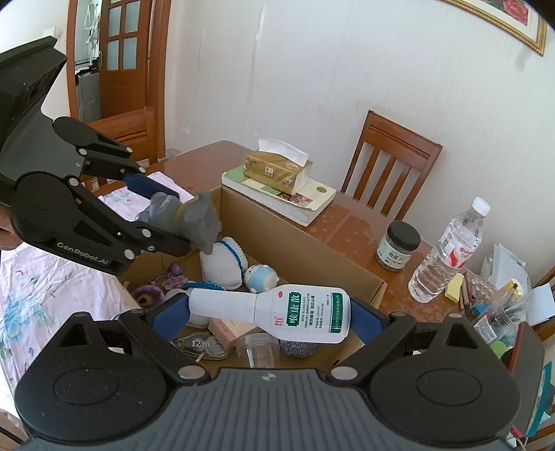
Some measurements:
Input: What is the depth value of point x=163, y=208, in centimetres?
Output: about 18.9 centimetres
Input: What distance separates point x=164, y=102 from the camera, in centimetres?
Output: about 181.7 centimetres
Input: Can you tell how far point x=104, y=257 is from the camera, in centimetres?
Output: about 12.3 centimetres
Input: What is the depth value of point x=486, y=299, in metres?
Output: about 0.419 metres
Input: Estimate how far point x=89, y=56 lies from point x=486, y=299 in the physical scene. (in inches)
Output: about 179.0 inches
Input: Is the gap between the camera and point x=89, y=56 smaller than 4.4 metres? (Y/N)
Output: Y
